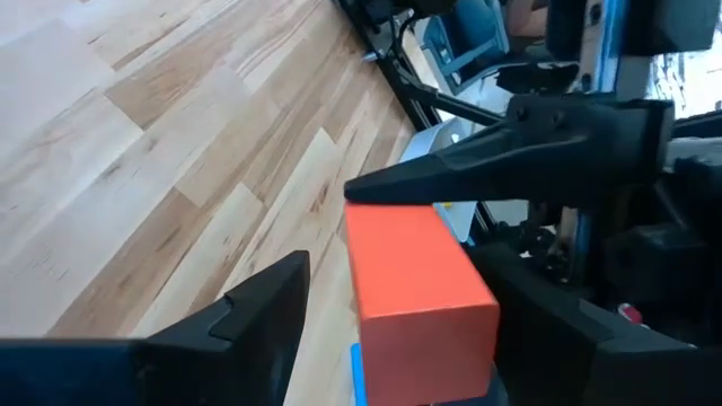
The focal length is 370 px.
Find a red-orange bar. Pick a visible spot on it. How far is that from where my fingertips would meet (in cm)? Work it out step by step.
Where the fingertips would meet: at (397, 270), depth ≈ 11.0 cm
Red-orange bar: at (424, 299), depth ≈ 8.0 cm
Ahead = object depth − fingertip depth = 8.0 − 11.0 = -3.0 cm
Right of the fingertips ≈ 0.3 cm
Down from the fingertips ≈ 0.1 cm
Straight-line distance = √(ahead² + right² + down²) = √((-3.0)² + 0.3² + 0.1²) = 3.0 cm
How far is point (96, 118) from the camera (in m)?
0.270
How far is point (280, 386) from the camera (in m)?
0.078
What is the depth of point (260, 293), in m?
0.075
